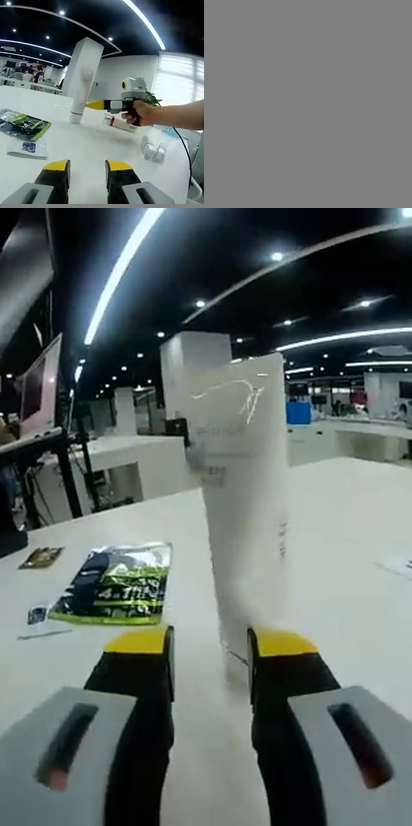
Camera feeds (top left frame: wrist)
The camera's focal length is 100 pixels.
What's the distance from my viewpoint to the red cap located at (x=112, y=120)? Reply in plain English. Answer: Roughly 16.6 in.
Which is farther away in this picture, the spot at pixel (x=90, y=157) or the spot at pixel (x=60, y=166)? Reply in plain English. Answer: It would be the spot at pixel (x=90, y=157).
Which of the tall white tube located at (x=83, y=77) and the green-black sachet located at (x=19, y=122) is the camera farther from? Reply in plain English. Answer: My answer is the tall white tube.
